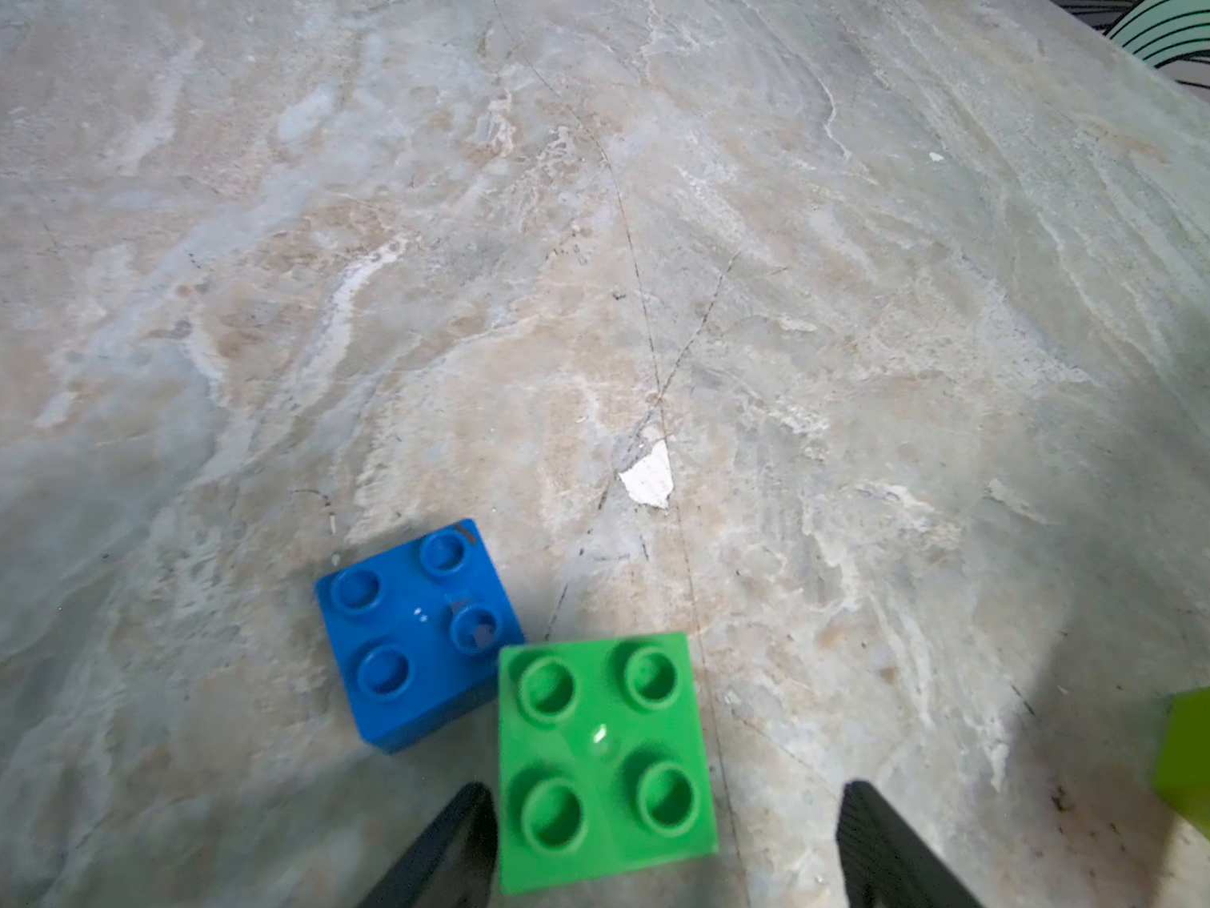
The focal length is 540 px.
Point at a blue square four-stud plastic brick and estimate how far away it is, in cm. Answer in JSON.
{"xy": [423, 625], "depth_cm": 10.5}
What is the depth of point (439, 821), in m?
0.078
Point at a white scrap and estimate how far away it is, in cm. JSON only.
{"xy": [647, 478], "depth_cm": 15.5}
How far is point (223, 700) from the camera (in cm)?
11.0
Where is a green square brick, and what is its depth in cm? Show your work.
Pixel: (605, 765)
Edge pixels: (501, 772), (704, 748)
Size in pixels = sqrt((704 - 501)^2 + (772 - 748)^2) = 204 px
Physical size: about 3.2 cm
Distance = focal length * physical size / size in pixels = 540 * 3.2 / 204 = 8.5 cm
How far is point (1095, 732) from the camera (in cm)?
14.6
